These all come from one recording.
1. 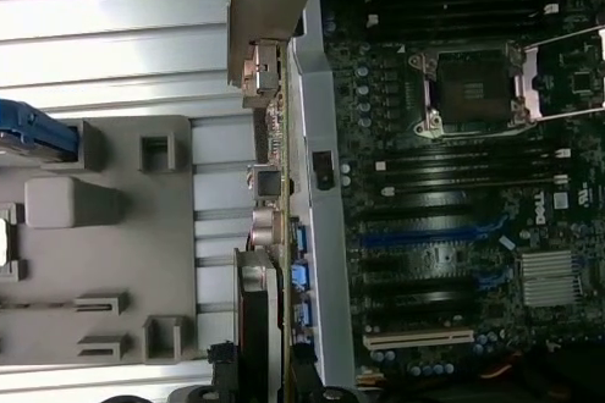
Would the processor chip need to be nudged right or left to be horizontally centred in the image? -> Left.
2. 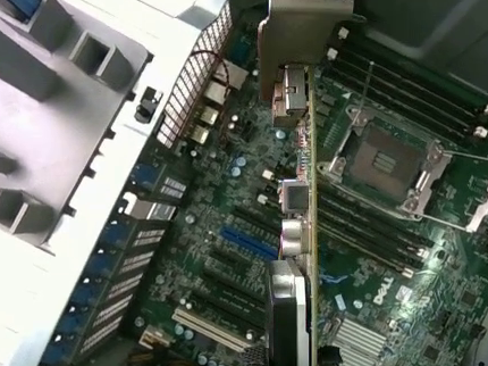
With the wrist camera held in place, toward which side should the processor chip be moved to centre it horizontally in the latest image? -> Left.
